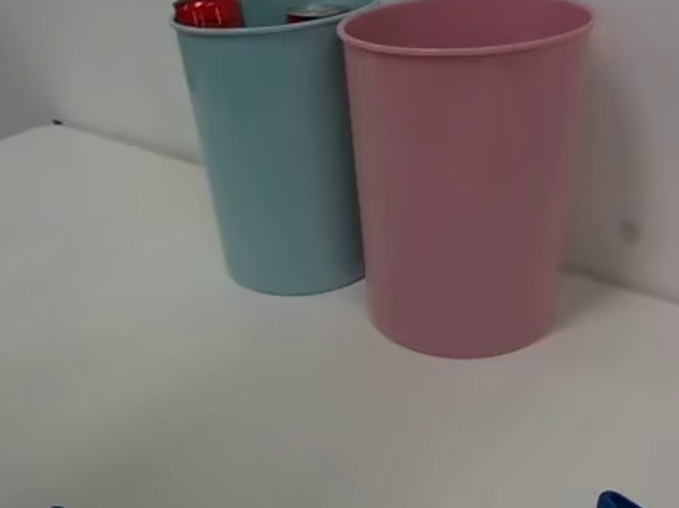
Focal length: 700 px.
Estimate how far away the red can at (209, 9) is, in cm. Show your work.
True span ≈ 5.1 cm
Opposite edges: (173, 9), (241, 9)
Apparent span = 241 - 173 = 68 px
Distance from the camera = focal length * true span / apparent span = 700 * 5.1 / 68 = 52.5 cm
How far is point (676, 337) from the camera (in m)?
0.52
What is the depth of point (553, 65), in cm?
40.1
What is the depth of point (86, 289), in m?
0.65
